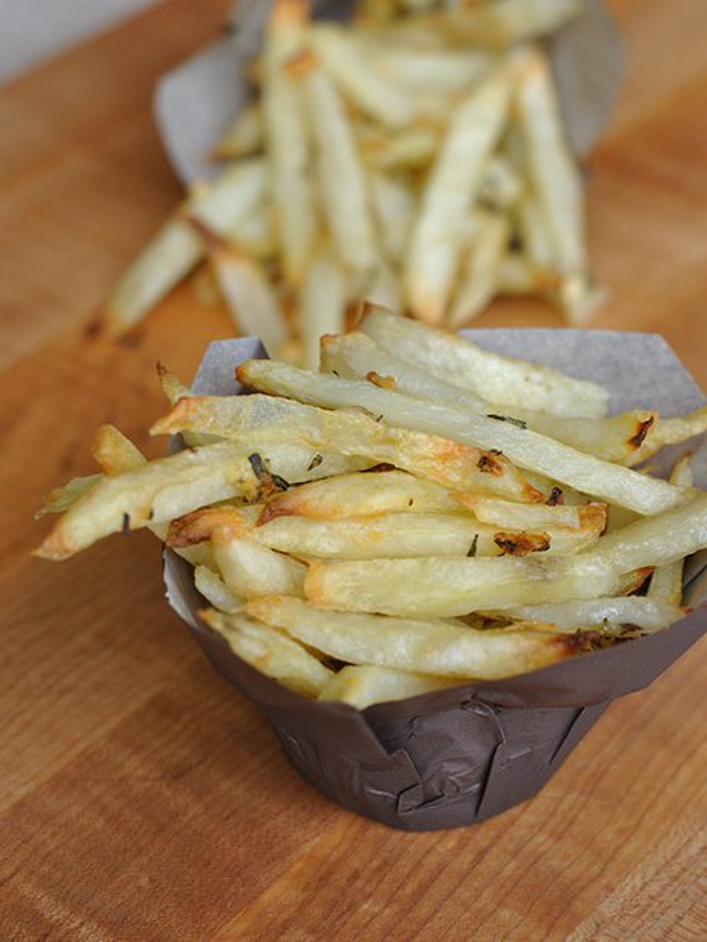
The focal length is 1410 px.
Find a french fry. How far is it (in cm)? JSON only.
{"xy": [471, 434], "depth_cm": 25.1}
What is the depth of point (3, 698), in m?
0.300
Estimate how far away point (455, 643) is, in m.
0.232
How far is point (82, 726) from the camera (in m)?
0.294
